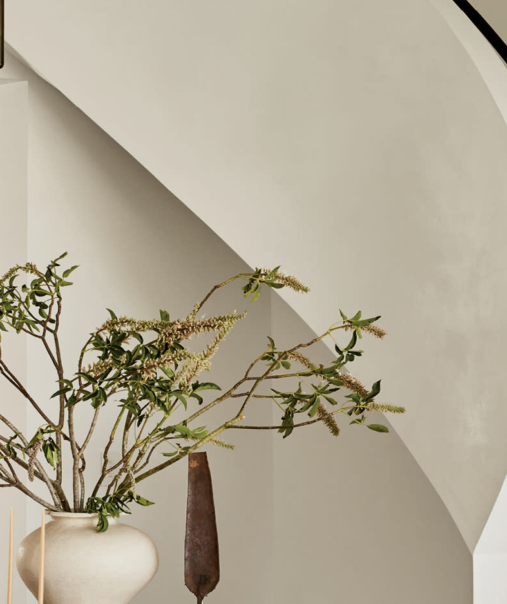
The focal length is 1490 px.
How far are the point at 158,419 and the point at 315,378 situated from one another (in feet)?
2.25

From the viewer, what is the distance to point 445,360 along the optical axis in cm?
442

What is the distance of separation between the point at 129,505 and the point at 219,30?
5.72 ft

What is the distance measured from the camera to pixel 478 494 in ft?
14.2

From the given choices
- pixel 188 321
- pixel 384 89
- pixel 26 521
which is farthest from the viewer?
pixel 26 521

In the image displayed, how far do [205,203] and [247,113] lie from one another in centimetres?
35

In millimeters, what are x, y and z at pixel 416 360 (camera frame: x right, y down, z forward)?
(496, 178, 4514)

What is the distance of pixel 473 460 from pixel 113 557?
1.10 meters

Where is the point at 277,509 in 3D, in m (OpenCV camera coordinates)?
(0.10, 0.87, 6.24)

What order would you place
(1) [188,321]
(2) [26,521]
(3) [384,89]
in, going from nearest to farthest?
(1) [188,321] < (3) [384,89] < (2) [26,521]

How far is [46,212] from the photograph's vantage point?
5.64 m

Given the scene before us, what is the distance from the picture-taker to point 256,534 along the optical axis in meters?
6.17

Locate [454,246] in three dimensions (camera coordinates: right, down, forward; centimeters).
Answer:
(60, -16, 440)

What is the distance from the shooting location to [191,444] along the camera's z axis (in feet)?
13.6

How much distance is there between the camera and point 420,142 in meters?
4.48

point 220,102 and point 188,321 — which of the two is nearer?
point 188,321

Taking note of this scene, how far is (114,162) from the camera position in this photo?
5.79m

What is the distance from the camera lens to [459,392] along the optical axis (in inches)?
172

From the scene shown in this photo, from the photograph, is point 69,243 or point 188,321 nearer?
point 188,321

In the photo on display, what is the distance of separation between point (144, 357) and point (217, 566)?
25.1 inches

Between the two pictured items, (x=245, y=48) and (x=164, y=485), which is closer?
(x=245, y=48)

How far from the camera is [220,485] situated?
6089mm

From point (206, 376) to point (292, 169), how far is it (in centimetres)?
148
